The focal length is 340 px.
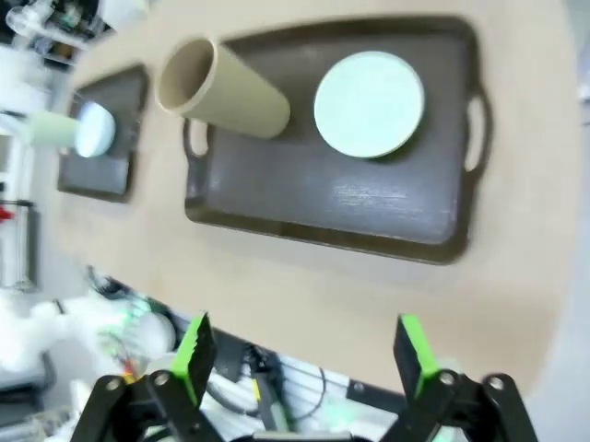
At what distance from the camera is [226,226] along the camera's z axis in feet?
1.674

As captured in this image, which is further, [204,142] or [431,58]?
[204,142]

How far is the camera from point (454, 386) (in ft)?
0.284

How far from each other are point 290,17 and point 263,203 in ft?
0.928

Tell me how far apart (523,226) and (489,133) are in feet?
0.334

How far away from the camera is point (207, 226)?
542 mm

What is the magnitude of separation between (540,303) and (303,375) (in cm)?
43.6

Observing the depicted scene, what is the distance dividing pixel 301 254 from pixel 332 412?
0.331m

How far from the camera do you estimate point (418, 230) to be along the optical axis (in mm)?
346

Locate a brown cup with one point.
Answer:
(226, 90)

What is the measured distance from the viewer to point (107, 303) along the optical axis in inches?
34.86

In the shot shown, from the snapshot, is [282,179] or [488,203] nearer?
[488,203]

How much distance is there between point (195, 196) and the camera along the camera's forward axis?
1.773ft

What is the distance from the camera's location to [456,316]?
1.066ft

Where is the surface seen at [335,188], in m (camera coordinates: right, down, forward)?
(0.058, -0.052, 0.405)

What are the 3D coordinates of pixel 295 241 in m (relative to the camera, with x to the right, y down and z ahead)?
(0.010, 0.014, 0.440)

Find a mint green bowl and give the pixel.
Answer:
(369, 103)

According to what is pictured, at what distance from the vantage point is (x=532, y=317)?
275 mm

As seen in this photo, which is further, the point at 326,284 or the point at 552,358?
the point at 326,284
